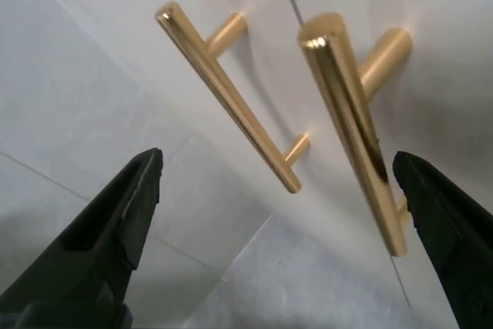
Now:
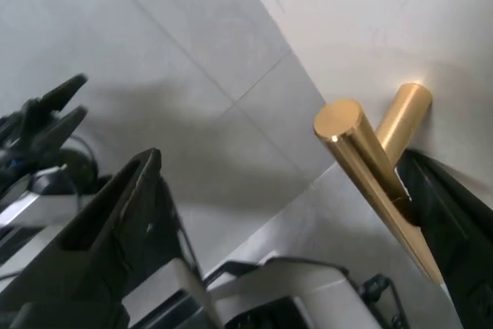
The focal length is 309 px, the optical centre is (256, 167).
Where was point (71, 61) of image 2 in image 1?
out of view
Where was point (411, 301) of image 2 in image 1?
out of view
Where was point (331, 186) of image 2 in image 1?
[244, 275]
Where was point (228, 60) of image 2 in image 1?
[100, 175]
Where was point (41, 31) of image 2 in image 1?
out of view
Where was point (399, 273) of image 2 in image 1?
out of view
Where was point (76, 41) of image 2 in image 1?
out of view
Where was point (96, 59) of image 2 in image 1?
out of view
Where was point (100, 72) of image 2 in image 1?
out of view
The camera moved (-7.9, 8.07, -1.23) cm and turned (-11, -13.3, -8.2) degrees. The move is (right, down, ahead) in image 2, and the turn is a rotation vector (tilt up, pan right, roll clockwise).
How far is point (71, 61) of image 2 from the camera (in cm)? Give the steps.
Same point in image 1: out of view, so can't triangulate
Depth by eye: about 49.3 cm
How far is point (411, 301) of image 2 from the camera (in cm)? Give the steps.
Same point in image 1: out of view, so can't triangulate
Depth by eye: about 63.5 cm
